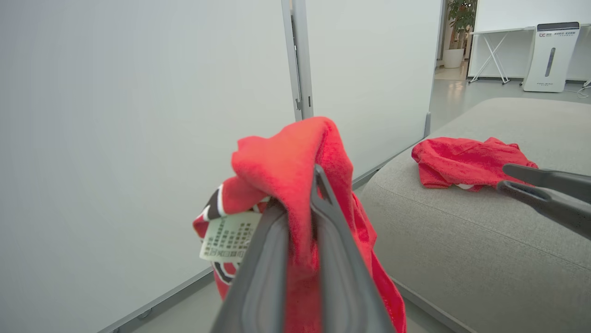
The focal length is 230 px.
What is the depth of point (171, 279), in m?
0.61
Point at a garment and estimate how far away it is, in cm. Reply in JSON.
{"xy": [462, 162], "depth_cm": 44.5}
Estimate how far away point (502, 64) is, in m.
3.05
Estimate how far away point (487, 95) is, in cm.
268.4
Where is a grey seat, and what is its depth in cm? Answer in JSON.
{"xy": [489, 265], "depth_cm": 36.5}
